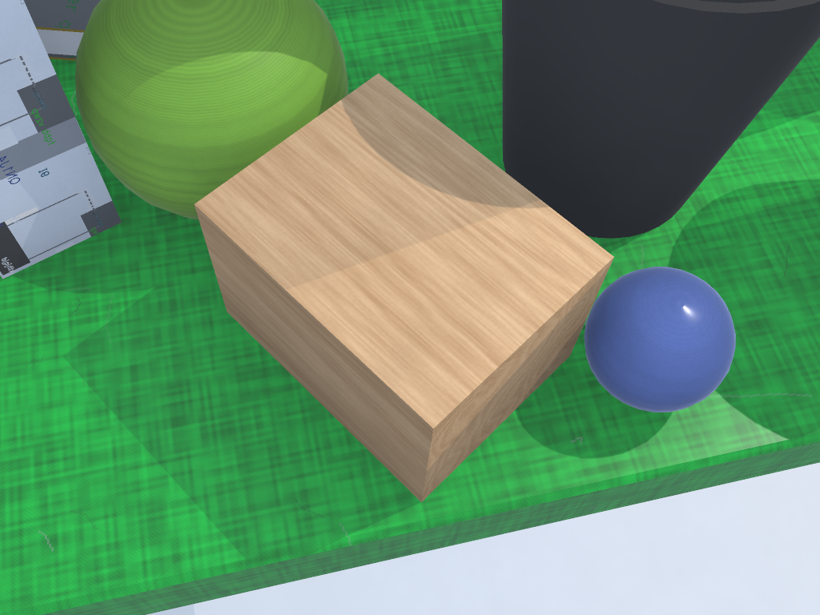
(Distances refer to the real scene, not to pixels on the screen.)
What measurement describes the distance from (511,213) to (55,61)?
0.187 metres

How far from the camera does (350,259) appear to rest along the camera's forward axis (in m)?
0.208

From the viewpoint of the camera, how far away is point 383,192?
0.218 meters

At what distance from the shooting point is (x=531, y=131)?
0.250 metres

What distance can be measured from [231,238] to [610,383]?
106mm

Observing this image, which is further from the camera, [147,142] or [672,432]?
[672,432]

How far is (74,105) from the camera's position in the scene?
0.299 m

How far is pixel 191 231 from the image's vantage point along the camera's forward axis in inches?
10.85

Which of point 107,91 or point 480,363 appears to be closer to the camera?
point 480,363

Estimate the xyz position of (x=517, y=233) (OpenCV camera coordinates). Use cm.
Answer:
(2.6, -1.8, 21.4)

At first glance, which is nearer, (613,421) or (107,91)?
(107,91)

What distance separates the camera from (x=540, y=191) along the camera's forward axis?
271mm

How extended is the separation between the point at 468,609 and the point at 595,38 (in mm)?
957

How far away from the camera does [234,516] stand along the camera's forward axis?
0.232 m

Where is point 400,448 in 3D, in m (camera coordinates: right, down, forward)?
(-0.002, 0.035, 0.217)

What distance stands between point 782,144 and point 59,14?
0.252 metres

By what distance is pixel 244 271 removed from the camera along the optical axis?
0.721 feet
